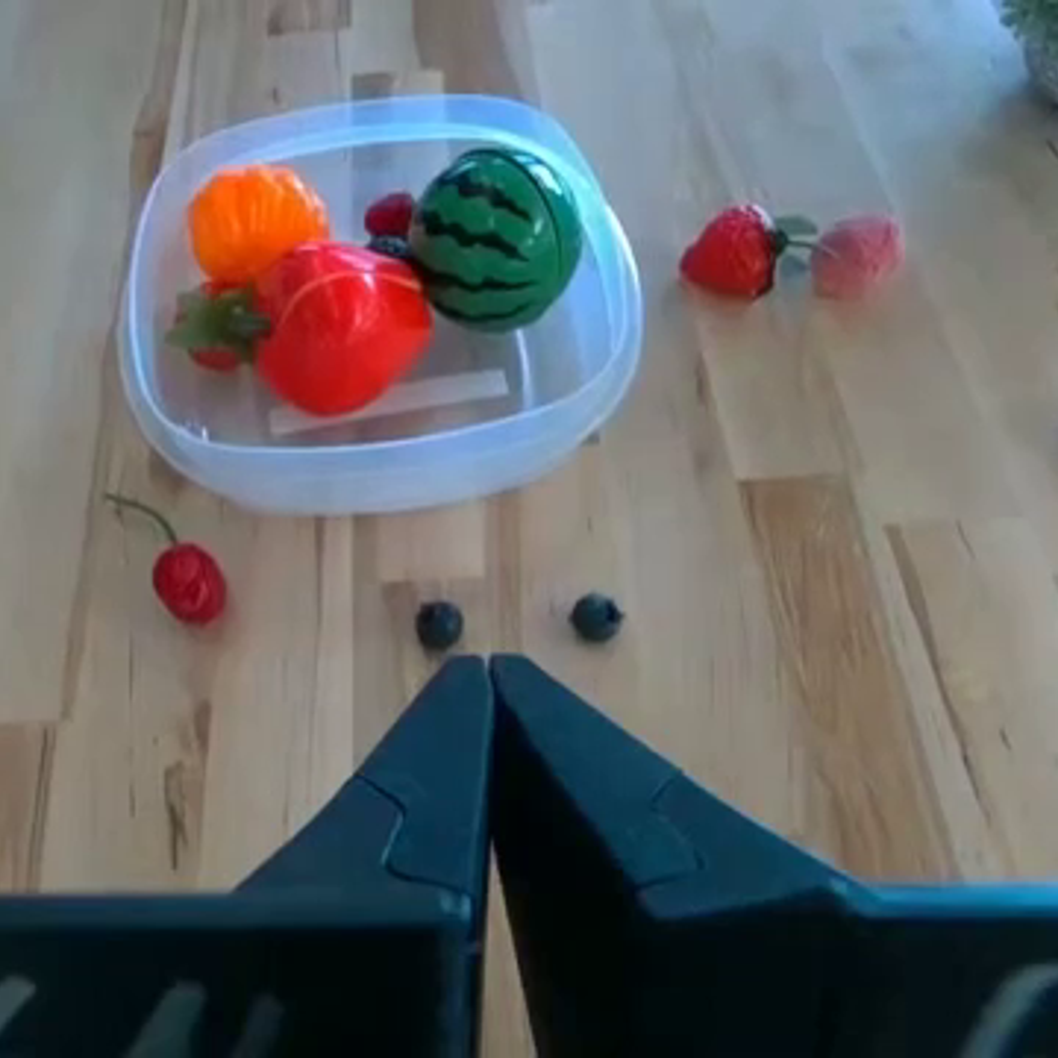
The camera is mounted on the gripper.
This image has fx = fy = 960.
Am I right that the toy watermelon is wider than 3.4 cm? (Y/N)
Y
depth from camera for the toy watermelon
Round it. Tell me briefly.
The z-distance from the camera to the toy watermelon is 32 cm.
